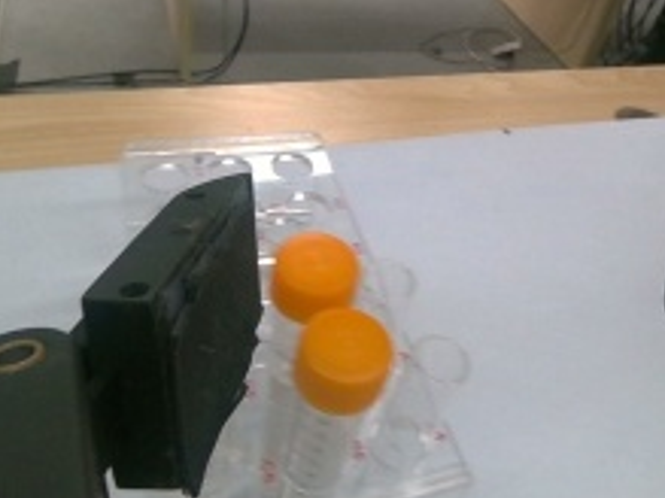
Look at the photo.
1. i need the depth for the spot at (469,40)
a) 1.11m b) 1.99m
b
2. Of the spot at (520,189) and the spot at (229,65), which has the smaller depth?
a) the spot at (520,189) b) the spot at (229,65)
a
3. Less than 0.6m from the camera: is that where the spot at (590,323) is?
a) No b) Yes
b
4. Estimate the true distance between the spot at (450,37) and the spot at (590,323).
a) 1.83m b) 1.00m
a
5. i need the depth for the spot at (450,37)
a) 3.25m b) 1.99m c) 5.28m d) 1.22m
b
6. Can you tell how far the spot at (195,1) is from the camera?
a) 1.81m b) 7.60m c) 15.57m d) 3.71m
a
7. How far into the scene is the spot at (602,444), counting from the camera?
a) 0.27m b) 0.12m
a
